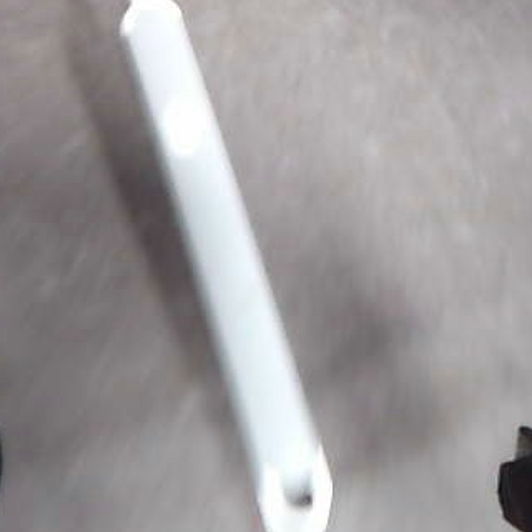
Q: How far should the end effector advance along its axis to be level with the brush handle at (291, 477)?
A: 0.073 m.
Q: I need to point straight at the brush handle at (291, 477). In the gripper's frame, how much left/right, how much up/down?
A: 0.010 m to the right / 0.052 m down.
